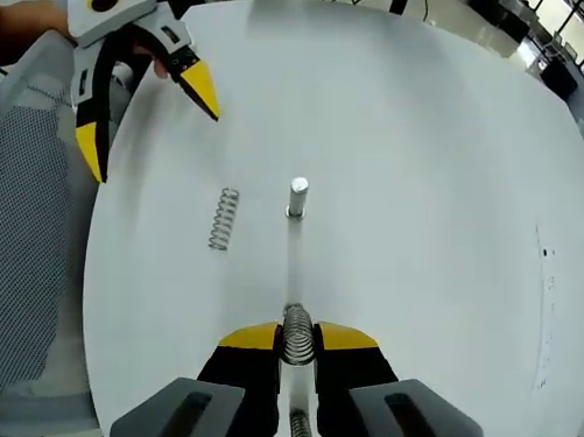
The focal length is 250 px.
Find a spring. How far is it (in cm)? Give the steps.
Pixel: (224, 218)
Endpoints: (216, 250), (231, 188)
Size in the image = sqrt((231 - 216)^2 + (250 - 188)^2) = 64 px
Physical size: about 5.5 cm
Distance = focal length * physical size / size in the image = 250 * 5.5 / 64 = 21.5 cm
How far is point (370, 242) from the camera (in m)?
0.208
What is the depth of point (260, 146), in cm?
23.3
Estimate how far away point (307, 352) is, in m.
0.098
